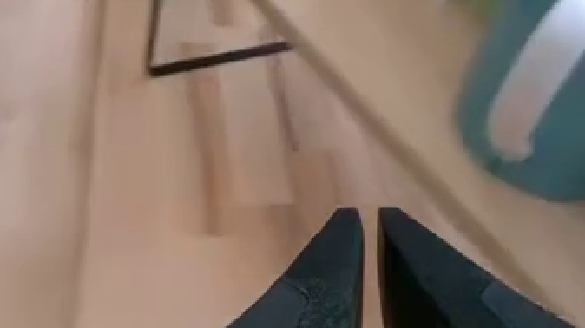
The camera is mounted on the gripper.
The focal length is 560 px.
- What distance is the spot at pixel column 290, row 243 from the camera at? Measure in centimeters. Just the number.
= 37.2
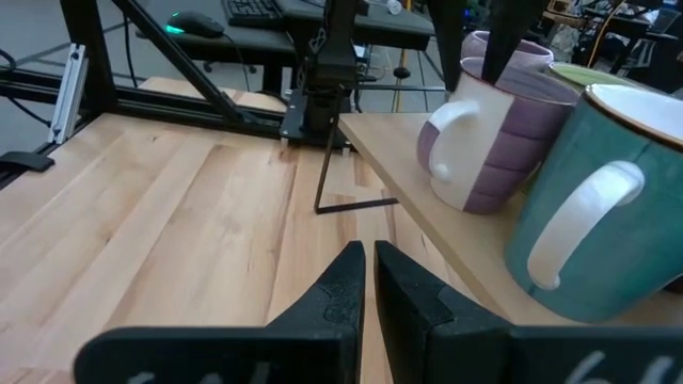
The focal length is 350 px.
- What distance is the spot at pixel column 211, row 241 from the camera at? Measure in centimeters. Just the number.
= 40.1
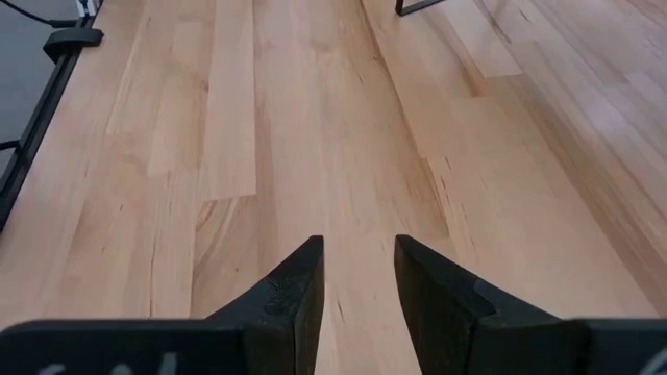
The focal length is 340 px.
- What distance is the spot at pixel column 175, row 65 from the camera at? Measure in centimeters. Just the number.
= 36.5
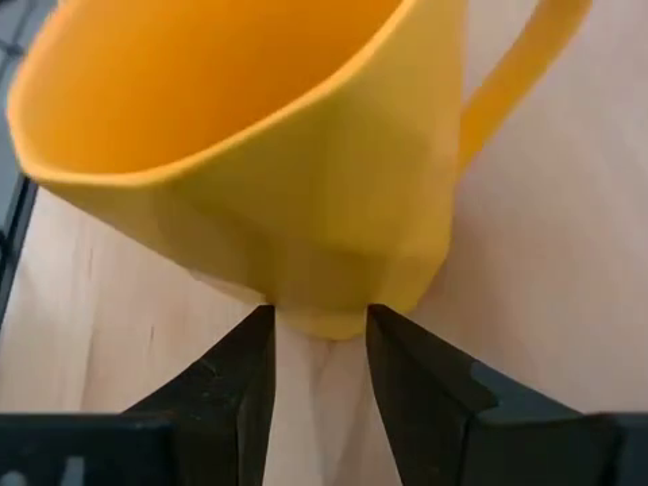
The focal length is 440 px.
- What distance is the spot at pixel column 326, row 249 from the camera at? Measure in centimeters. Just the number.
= 8.5
